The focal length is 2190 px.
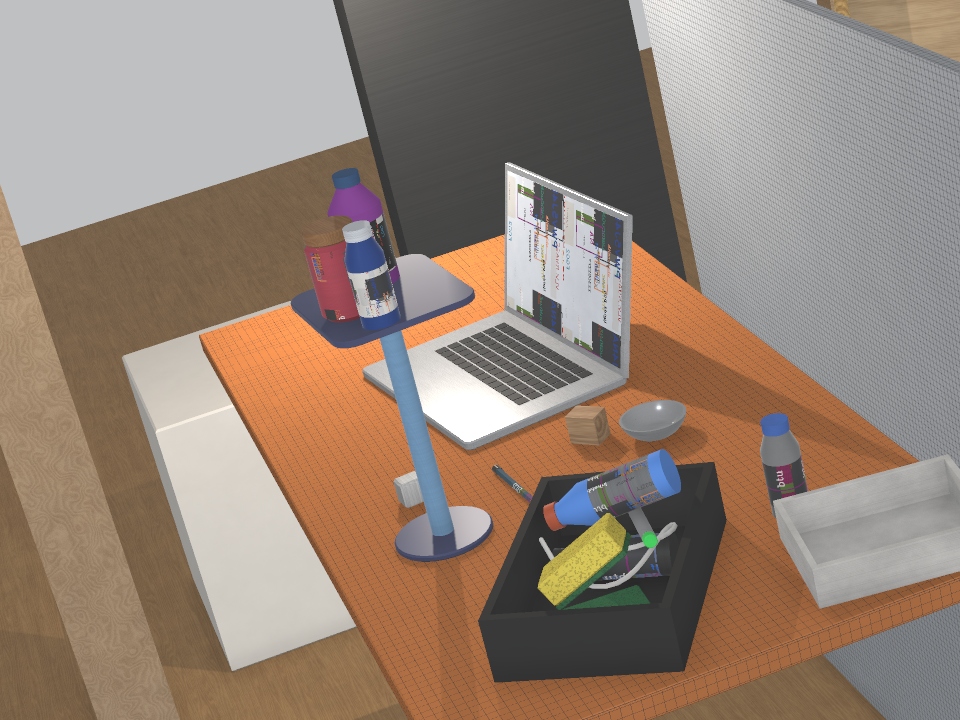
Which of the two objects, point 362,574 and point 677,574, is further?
point 362,574

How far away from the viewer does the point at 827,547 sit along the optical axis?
232.8 cm

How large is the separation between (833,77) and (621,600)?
83.2 centimetres

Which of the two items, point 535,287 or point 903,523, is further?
point 535,287

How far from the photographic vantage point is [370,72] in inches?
138.26

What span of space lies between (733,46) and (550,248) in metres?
0.404

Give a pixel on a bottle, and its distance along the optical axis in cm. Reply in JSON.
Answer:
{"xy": [781, 459], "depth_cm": 237.6}

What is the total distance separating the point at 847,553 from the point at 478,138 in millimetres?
1467

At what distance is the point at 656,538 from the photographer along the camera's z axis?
2.304 meters

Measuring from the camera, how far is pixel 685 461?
102.01 inches

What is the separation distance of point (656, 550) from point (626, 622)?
17.4 cm

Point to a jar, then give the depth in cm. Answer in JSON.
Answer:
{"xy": [330, 268], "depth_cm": 235.8}

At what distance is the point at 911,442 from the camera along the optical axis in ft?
9.554

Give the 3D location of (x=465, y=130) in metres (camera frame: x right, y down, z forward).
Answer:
(-0.024, -0.377, 3.591)

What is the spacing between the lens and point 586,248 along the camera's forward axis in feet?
9.404

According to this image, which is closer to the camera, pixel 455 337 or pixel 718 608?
pixel 718 608

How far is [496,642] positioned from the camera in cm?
221.8

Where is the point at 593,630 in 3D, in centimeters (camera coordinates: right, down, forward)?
(11.3, 27.0, 218.3)

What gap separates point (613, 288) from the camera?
281.2 cm
